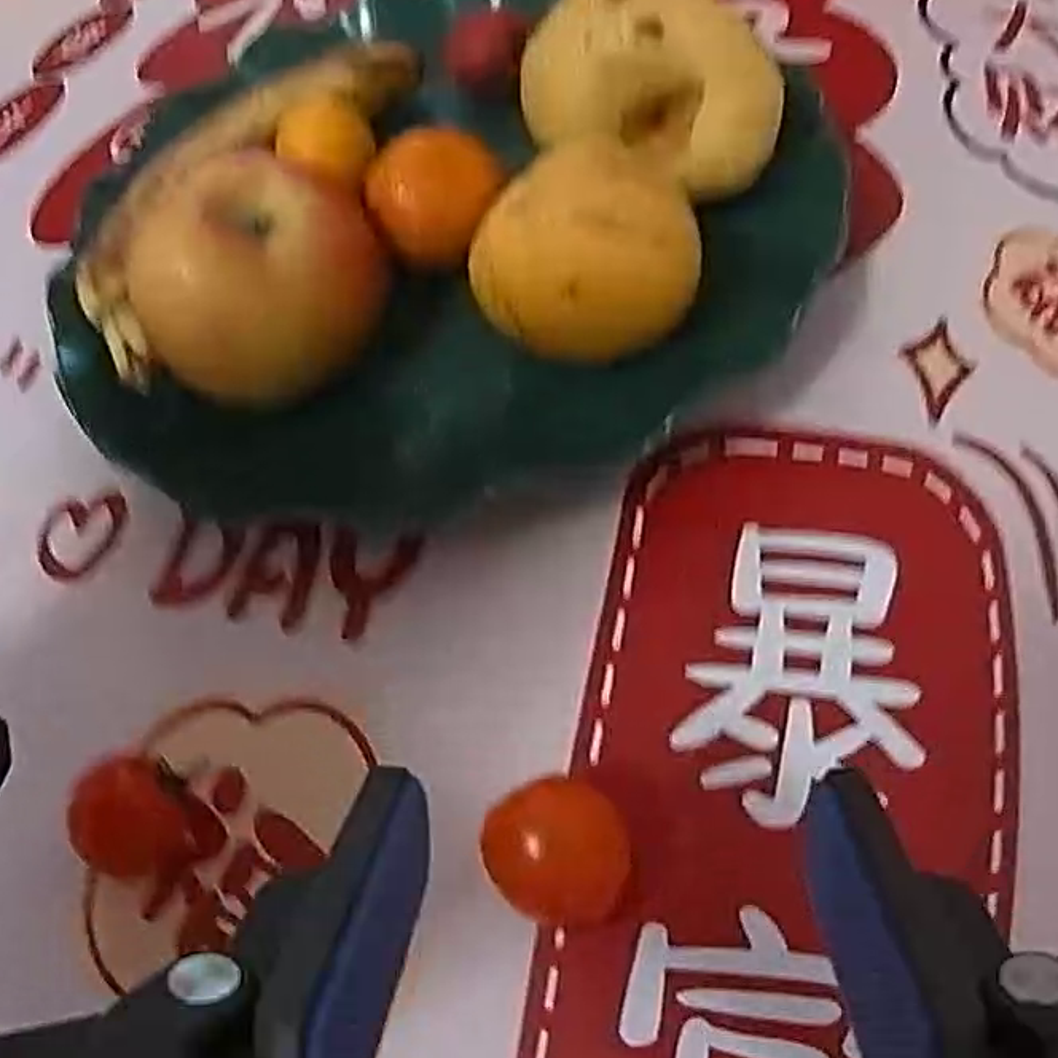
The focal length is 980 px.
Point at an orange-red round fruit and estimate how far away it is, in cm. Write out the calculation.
Pixel: (553, 846)
Endpoints: (481, 851), (630, 851)
Apparent size = 630 - 481 = 149 px
True size: about 2.8 cm
Distance = focal length * true size / apparent size = 980 * 2.8 / 149 = 18.4 cm
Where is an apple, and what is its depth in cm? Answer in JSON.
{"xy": [262, 278], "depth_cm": 21.0}
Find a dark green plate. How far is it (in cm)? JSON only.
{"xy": [448, 415], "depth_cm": 24.2}
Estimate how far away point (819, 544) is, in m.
0.22
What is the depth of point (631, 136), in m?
0.24
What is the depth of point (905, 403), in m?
0.24
